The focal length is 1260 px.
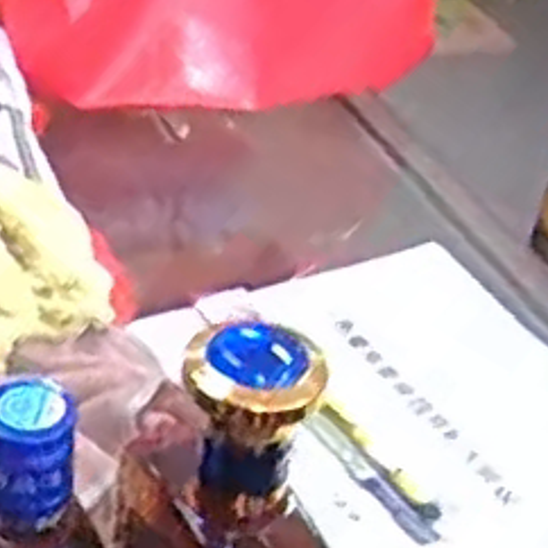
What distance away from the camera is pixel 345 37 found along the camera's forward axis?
1005 mm

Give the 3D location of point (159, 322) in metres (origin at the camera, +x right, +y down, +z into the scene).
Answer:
(-0.071, 0.030, 0.782)

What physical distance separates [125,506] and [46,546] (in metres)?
0.08

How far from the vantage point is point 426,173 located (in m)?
1.02

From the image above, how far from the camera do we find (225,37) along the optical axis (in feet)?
3.32

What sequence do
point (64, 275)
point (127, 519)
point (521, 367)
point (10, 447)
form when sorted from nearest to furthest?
point (10, 447), point (127, 519), point (64, 275), point (521, 367)

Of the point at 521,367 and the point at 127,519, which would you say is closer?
the point at 127,519

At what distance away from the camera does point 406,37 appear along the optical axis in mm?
983

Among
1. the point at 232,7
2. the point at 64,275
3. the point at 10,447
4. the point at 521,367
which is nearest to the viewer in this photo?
the point at 10,447

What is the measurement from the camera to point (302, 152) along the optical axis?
1122 mm

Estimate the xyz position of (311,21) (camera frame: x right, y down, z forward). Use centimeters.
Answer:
(2.9, -19.8, 100.6)

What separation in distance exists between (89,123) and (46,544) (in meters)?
0.90

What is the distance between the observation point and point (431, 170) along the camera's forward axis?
3.339 ft

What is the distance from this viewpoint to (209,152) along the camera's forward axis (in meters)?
1.21

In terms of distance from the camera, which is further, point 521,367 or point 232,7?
point 232,7

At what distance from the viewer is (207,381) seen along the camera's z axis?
37.5 cm

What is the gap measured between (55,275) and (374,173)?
0.52m

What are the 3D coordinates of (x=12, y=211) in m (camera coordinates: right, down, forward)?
(-0.127, -0.030, 0.607)

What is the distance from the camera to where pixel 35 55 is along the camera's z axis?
3.078 feet

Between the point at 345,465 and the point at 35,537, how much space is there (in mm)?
298

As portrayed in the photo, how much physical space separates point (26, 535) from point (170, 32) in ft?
2.16

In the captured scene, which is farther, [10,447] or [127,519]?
[127,519]

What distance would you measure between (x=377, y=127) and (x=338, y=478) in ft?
1.40
